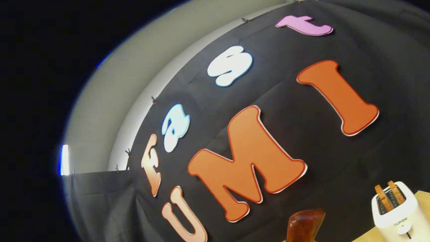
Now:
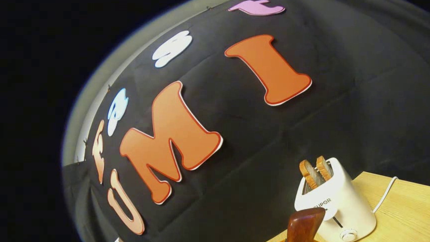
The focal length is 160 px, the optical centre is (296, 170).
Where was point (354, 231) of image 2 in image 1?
[418, 241]
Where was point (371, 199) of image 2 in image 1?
[429, 215]
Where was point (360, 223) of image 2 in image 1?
[423, 235]
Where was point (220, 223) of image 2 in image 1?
hidden
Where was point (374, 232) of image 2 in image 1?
out of view
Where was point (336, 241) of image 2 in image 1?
out of view
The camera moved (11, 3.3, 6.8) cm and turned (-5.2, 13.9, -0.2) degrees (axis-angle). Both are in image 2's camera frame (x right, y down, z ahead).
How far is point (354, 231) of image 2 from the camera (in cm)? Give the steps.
Match in image 1: (418, 241)
Lens distortion: too large to triangulate
Depth by eye ≈ 29.4 cm
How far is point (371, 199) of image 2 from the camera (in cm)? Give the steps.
Match in image 1: (429, 215)
Lens distortion: too large to triangulate
Depth by eye ≈ 40.8 cm
